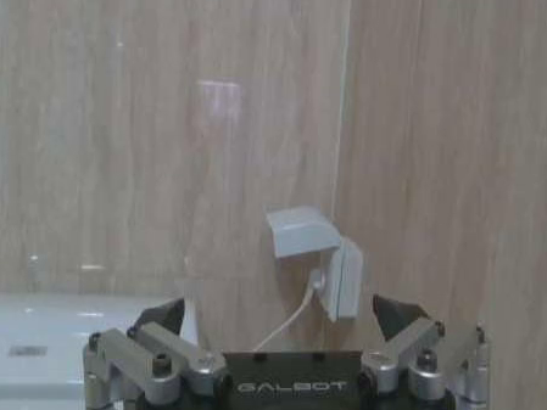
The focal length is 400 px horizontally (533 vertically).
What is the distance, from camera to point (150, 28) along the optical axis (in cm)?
56.5

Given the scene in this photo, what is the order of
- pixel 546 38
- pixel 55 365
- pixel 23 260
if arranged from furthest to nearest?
pixel 23 260 → pixel 55 365 → pixel 546 38

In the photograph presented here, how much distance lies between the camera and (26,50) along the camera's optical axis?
1.763 feet

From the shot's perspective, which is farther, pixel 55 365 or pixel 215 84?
pixel 215 84

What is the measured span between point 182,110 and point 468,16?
0.389 meters

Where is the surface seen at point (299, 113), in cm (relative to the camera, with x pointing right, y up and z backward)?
(3.9, 10.8, -61.9)

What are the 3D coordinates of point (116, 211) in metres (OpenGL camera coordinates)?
(-0.235, -0.007, -0.581)

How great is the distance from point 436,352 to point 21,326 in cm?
45.9

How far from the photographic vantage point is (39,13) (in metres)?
0.535

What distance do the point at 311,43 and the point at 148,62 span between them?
250 millimetres

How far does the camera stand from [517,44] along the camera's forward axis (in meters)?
0.306

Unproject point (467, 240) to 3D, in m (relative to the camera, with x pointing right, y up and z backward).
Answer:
(0.172, -0.023, -0.355)

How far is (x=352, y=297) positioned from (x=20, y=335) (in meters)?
0.400

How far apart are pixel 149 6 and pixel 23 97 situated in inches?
7.97

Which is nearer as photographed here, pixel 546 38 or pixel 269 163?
pixel 546 38

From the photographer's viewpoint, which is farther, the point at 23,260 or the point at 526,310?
the point at 23,260

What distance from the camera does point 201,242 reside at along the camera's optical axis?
0.606 m

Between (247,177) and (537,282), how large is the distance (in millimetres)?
408

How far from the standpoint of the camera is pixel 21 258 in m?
0.564

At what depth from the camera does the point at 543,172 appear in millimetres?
279

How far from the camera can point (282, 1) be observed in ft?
1.973

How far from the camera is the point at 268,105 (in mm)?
609

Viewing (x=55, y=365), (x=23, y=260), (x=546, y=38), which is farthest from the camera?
(x=23, y=260)
